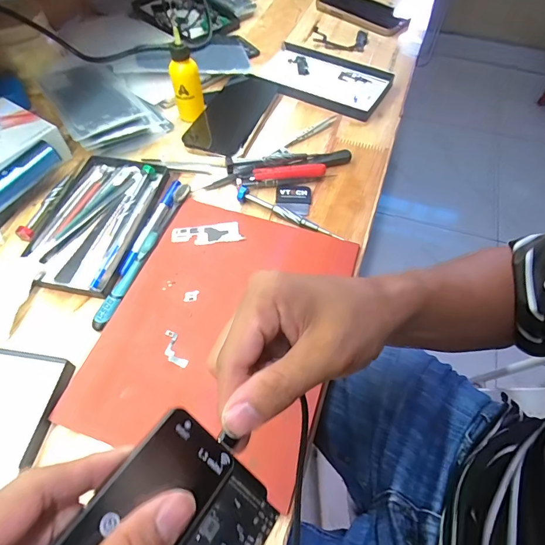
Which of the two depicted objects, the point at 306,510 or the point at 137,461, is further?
the point at 306,510

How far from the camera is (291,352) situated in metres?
0.196

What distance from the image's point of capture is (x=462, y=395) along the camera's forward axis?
0.464 meters

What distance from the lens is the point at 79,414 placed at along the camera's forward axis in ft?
0.973

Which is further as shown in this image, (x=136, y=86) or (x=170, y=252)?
(x=136, y=86)

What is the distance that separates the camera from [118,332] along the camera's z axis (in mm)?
333

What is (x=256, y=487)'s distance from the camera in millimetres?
187

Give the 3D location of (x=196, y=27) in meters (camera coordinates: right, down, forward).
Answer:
(-0.123, -0.395, 0.610)

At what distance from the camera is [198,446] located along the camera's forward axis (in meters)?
0.179

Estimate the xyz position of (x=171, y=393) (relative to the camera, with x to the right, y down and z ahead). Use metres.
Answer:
(-0.082, 0.098, 0.305)

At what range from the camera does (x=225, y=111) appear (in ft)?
1.842

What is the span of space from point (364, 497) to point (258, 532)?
34.4cm

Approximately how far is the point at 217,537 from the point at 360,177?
1.265 feet

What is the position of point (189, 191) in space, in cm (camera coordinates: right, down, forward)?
(-9.2, -9.0, 42.0)

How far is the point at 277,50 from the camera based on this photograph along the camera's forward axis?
1.910 ft

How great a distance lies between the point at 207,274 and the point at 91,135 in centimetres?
21.5

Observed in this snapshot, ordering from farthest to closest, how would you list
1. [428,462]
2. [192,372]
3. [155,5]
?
[155,5] → [428,462] → [192,372]

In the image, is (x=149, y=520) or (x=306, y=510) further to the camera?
(x=306, y=510)

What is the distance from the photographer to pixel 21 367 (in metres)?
0.318

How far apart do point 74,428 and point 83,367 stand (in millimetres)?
49

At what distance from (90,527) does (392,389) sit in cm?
39.0

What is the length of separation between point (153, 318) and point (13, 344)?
0.119 m

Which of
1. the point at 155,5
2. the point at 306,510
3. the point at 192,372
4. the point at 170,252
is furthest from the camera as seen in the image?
the point at 306,510
